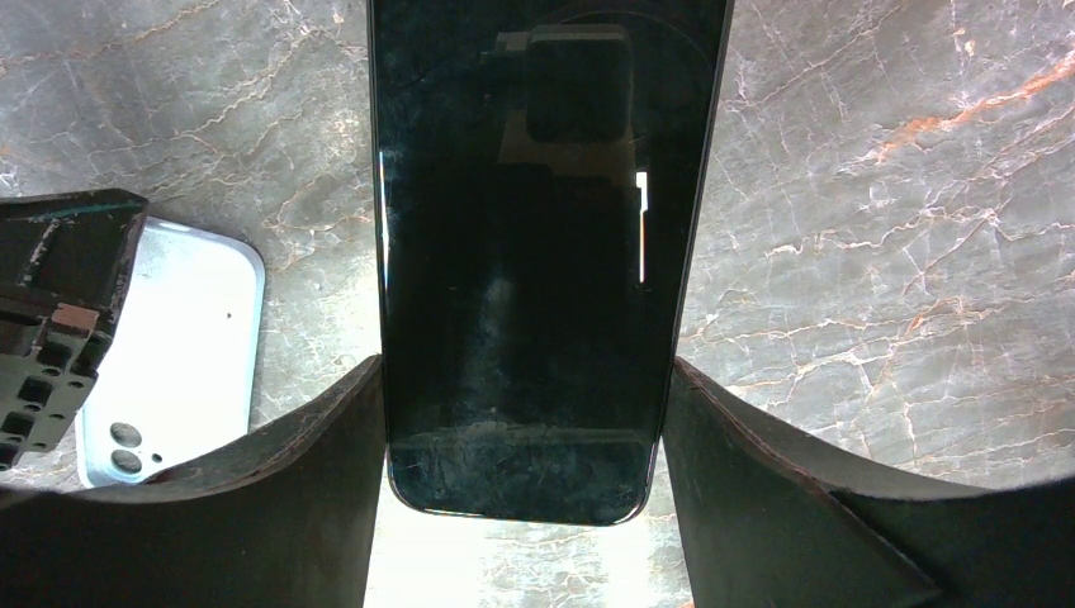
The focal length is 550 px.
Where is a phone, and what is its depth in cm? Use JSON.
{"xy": [543, 107], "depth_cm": 11.4}
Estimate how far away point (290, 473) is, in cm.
8.2
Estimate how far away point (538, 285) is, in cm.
12.7
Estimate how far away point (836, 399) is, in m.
0.267
